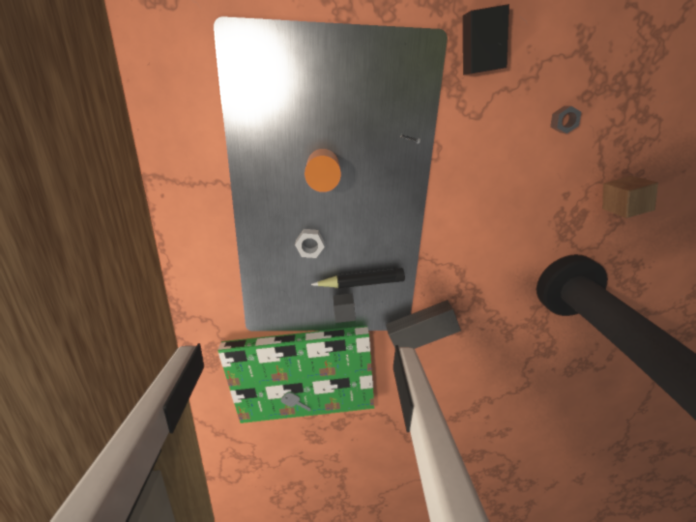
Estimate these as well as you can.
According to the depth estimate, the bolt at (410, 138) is 40 cm from the camera.
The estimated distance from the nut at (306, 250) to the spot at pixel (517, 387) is 43 cm.
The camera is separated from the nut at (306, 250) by 45 cm.
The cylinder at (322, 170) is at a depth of 36 cm.
